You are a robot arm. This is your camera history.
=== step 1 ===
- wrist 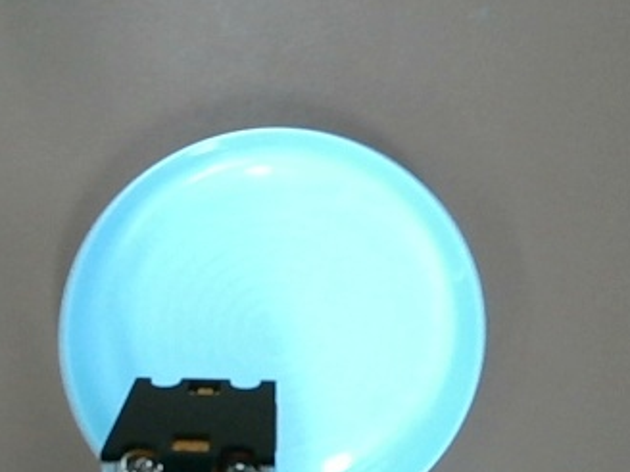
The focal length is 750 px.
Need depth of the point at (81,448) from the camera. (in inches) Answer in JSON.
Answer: {"estimate_in": 13.4}
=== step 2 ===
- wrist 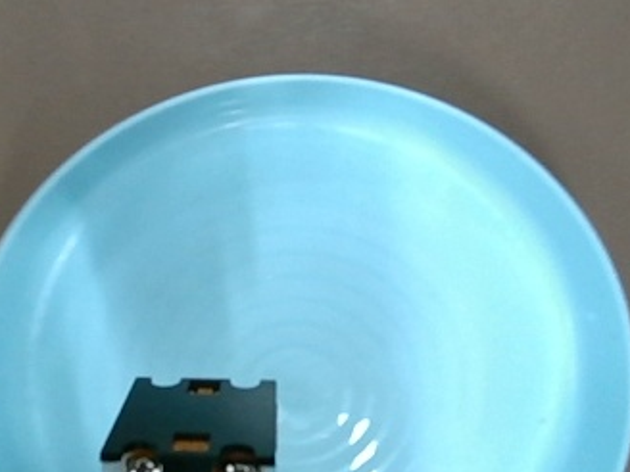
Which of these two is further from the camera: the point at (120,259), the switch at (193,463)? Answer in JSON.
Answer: {"estimate": "point at (120,259)"}
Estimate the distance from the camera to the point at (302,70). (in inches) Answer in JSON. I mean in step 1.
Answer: {"estimate_in": 13.4}
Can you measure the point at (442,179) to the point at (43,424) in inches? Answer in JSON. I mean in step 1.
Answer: {"estimate_in": 8.6}
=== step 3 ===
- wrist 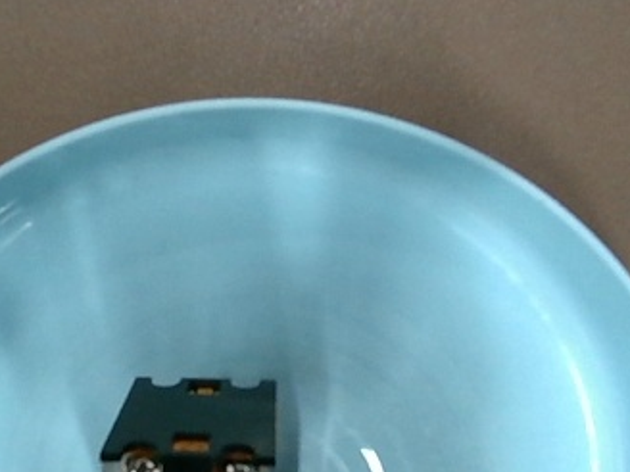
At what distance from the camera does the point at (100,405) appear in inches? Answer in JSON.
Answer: {"estimate_in": 6.3}
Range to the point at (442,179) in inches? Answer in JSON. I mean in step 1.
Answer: {"estimate_in": 13.9}
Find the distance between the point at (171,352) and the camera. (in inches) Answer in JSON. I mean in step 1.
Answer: {"estimate_in": 13.2}
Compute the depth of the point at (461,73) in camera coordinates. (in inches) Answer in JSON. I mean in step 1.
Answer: {"estimate_in": 13.8}
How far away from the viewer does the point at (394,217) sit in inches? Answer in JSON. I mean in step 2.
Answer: {"estimate_in": 8.3}
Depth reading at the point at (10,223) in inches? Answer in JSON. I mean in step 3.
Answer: {"estimate_in": 5.8}
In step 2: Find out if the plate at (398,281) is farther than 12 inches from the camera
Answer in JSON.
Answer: {"estimate": false}
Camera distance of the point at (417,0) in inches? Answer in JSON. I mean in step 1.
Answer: {"estimate_in": 13.6}
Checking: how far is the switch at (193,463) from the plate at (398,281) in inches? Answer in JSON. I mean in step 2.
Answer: {"estimate_in": 4.4}
